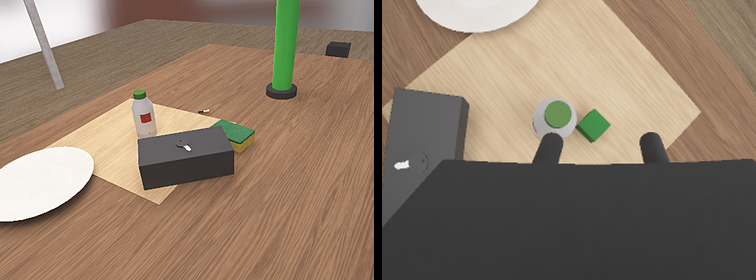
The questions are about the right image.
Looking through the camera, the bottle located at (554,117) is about 0.38 m away.
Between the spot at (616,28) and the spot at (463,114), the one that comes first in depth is the spot at (463,114).
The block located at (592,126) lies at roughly 0.47 m from the camera.
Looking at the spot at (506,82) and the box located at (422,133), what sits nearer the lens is the box located at (422,133).
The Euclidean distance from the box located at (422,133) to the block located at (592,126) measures 0.23 m.
